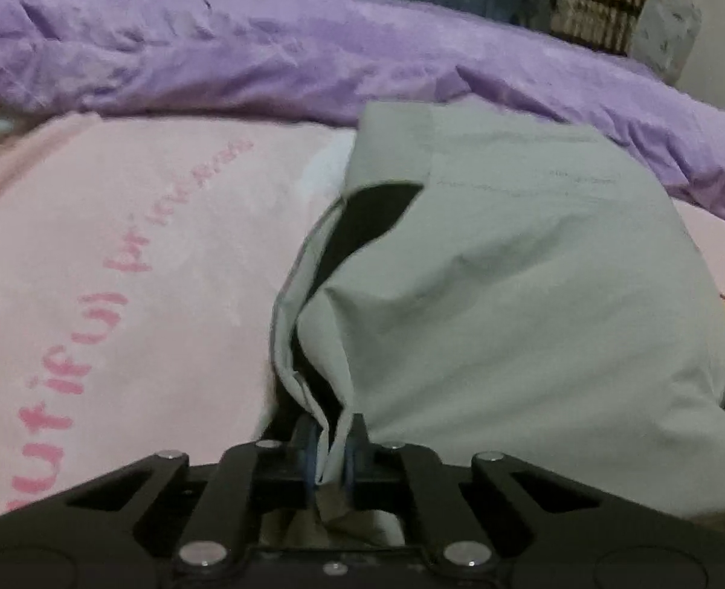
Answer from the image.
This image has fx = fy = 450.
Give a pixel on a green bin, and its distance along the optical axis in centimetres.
not in view
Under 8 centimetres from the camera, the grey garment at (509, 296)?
no
